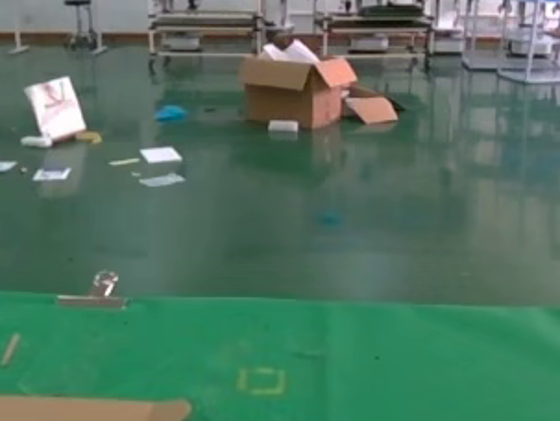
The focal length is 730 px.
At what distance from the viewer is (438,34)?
7.361 meters

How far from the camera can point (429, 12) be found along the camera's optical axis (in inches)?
285.73

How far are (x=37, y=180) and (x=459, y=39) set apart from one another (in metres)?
4.997

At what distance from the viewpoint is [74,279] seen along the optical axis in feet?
8.953

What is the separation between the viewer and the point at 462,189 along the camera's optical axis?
12.373 ft

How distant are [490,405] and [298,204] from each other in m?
2.962

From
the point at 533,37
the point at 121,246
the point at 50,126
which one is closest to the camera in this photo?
the point at 121,246

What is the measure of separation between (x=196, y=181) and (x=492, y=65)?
13.338 feet

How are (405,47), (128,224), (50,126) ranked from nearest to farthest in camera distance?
(128,224) < (50,126) < (405,47)

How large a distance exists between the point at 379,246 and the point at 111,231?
1.161m

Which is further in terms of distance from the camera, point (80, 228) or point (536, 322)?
point (80, 228)

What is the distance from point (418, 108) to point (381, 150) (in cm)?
110.3

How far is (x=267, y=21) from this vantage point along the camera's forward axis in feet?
23.606

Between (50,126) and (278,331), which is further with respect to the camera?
(50,126)

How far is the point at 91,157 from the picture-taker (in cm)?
415.4

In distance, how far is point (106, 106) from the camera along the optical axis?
520.0 cm

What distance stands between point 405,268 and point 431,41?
15.306 feet

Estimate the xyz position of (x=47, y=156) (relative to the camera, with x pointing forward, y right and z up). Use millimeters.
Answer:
(4176, -1333, 316)

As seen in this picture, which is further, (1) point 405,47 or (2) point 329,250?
(1) point 405,47

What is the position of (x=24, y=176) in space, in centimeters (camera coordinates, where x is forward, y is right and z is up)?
(383.8, -134.0, 18.3)

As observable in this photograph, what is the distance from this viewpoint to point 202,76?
6.315 metres

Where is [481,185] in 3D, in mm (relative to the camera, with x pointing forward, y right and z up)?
(3840, 1076, 135)

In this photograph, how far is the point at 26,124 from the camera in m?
4.761
